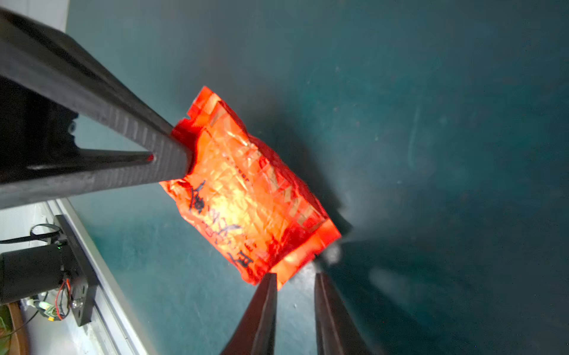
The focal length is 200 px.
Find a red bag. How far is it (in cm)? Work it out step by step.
Location: (241, 197)
Opposite edges: (174, 129), (305, 263)
Apparent size = sqrt((305 - 174)^2 + (263 - 129)^2) = 187 px
Real size ≈ 8.9 cm
Distance from the camera = focal length * real size / apparent size = 200 * 8.9 / 187 = 9.5 cm
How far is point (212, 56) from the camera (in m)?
0.173
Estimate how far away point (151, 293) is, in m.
0.199
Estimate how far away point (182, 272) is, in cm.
17.6
